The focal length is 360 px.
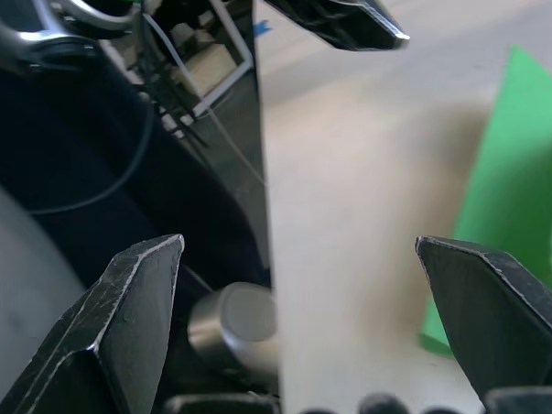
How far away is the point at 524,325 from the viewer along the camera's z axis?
0.205 ft

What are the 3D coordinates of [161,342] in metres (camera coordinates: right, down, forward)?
(-0.027, 0.032, 0.084)

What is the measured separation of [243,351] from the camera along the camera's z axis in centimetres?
36.9

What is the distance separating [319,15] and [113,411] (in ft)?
0.60

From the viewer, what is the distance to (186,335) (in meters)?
0.39

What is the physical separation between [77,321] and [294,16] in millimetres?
191

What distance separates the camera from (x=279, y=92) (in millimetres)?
310

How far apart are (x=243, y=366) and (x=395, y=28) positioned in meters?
0.33

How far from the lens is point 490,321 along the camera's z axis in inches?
2.79

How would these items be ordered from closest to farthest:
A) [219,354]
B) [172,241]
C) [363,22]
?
[172,241], [363,22], [219,354]

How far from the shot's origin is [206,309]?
39.6 cm

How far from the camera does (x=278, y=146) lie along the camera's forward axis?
26.5 cm

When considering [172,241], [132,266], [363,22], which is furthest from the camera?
[363,22]

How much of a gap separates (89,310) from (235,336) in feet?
1.08

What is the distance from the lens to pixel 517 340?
0.06 metres

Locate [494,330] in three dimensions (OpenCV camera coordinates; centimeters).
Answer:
(4.3, 2.4, 7.0)

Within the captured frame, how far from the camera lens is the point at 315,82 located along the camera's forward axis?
0.29 m

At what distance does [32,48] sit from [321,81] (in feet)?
0.67

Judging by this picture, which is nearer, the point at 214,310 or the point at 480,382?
the point at 480,382

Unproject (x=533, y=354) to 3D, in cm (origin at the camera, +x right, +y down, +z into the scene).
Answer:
(4.4, 2.5, 6.1)

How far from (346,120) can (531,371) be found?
0.674 ft

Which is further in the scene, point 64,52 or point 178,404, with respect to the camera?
point 64,52

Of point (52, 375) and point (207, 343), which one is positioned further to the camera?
point (207, 343)
